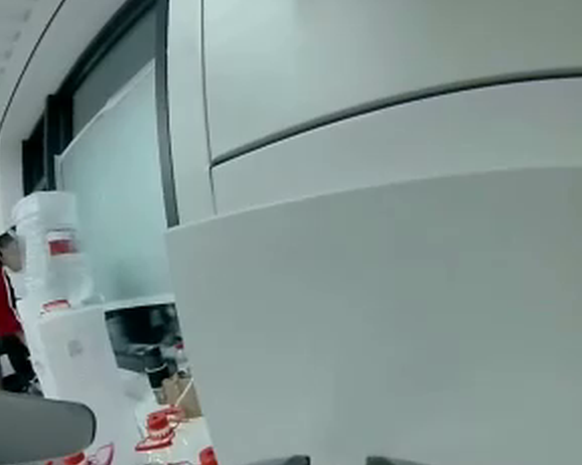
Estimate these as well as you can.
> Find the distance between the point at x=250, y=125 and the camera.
13.6 cm.
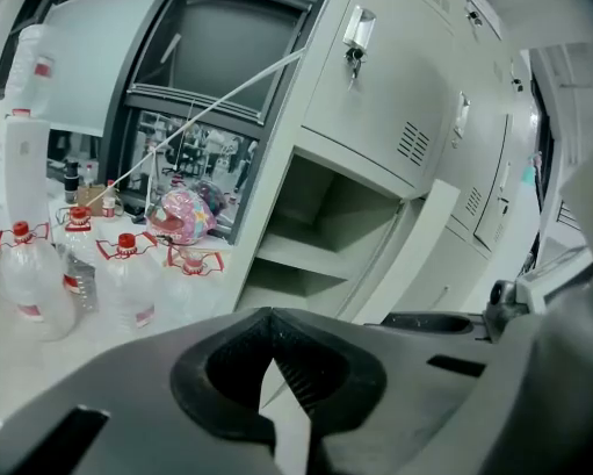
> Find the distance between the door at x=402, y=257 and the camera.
31.1 cm.
